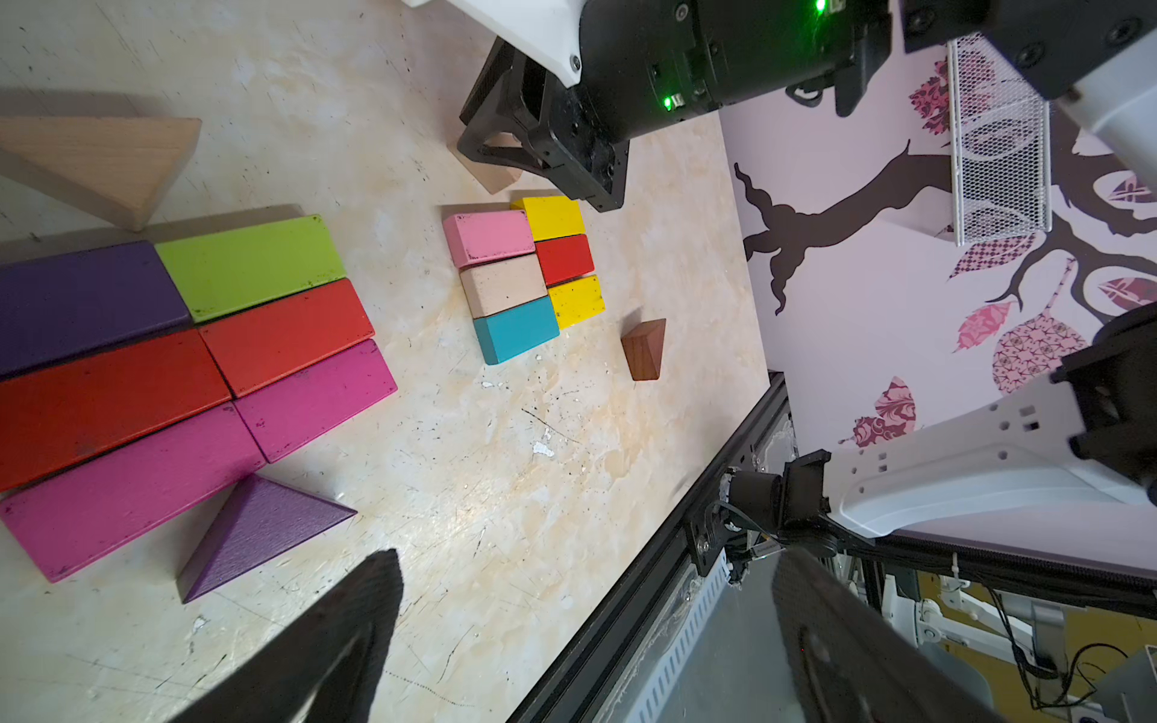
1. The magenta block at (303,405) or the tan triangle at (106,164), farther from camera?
The magenta block.
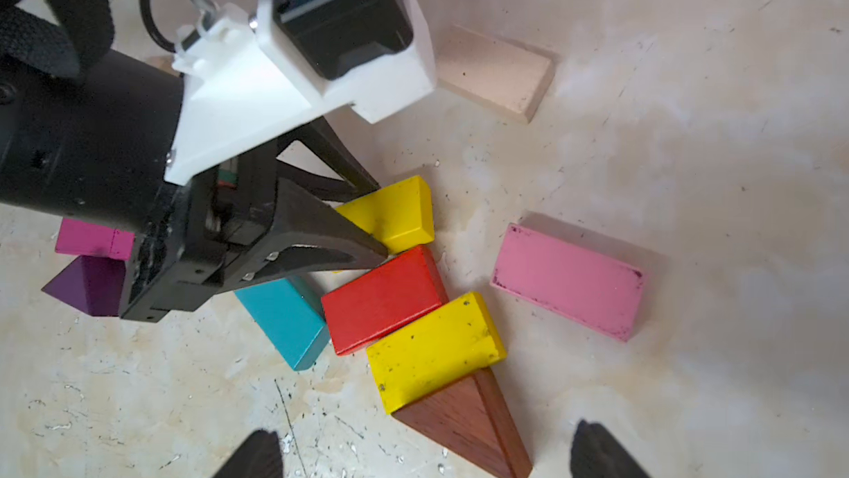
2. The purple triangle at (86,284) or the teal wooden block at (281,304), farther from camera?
The purple triangle.
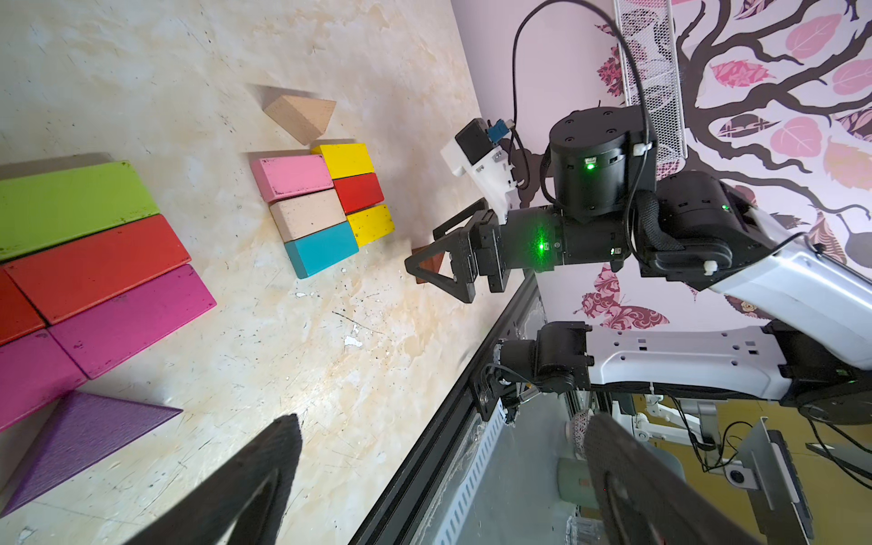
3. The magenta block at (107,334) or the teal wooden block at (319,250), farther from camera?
The teal wooden block.
